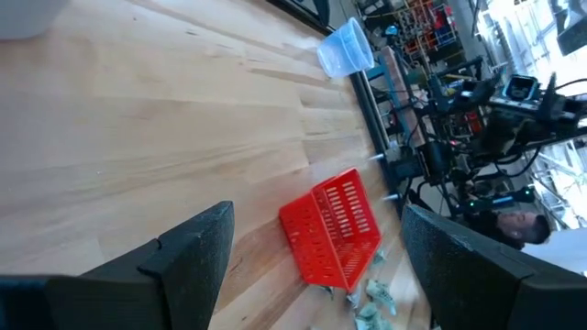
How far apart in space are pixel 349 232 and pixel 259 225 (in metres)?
0.176

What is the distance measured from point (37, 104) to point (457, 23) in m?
3.987

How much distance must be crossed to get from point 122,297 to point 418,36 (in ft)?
13.000

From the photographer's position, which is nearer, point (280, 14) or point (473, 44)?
point (280, 14)

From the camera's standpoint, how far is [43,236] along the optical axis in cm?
15.8

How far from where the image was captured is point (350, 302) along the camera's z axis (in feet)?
1.311

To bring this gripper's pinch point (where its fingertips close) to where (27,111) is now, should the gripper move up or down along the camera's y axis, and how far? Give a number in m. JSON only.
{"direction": "up", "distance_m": 0.051}

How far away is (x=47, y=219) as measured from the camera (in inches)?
6.36

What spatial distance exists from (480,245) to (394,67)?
80.83 inches

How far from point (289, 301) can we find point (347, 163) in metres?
0.307

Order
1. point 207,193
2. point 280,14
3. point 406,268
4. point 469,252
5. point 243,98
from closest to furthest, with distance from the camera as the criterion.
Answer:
point 469,252 < point 207,193 < point 243,98 < point 280,14 < point 406,268

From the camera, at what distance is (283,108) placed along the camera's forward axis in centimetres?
41.6

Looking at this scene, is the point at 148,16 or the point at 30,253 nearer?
the point at 30,253

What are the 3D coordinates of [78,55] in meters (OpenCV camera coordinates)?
(-0.149, -0.077, 0.201)

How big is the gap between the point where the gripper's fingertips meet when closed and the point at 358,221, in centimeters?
32.9

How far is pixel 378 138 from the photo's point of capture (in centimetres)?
77.7

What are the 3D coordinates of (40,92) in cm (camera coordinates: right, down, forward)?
(-15.3, -4.6, 17.7)

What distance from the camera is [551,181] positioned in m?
2.957

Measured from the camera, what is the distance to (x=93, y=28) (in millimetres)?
215

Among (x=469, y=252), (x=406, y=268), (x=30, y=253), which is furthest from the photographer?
(x=406, y=268)

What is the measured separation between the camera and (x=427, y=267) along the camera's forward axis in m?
0.089

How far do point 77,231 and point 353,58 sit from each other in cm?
53.1

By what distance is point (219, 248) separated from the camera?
0.298 feet

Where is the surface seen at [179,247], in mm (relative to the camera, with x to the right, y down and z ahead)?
(-27, 19, 70)

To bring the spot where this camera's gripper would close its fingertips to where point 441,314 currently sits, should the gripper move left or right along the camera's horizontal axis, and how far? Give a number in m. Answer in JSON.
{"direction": "right", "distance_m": 0.032}

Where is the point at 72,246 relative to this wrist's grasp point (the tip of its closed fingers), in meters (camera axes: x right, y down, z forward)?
(-0.137, 0.026, 0.058)
